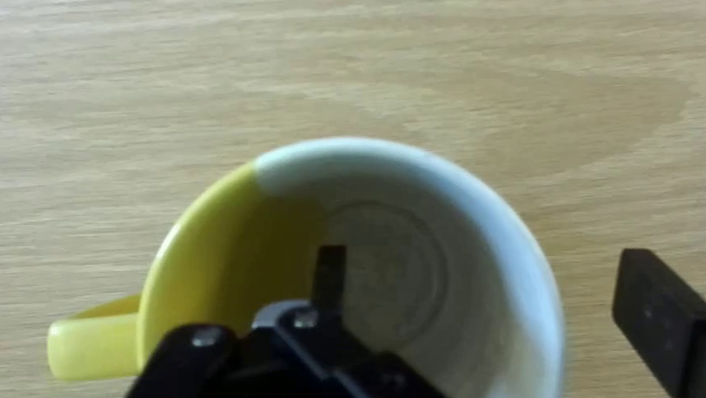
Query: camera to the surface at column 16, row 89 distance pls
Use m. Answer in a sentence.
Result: The z-distance from the camera to the surface at column 16, row 89 is 0.252 metres.
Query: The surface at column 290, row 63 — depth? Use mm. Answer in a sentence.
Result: In this image, the depth of the surface at column 290, row 63 is roughly 240 millimetres.
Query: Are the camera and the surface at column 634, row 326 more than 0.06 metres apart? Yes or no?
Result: Yes.
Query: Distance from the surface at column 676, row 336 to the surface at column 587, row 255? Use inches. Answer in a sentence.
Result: The direct distance between the surface at column 587, row 255 and the surface at column 676, row 336 works out to 4.1 inches.
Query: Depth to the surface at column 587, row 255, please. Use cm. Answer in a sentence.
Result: The surface at column 587, row 255 sits 23.4 centimetres from the camera.
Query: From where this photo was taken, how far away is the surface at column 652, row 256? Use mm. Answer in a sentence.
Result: From where the picture was taken, the surface at column 652, row 256 is about 148 millimetres away.
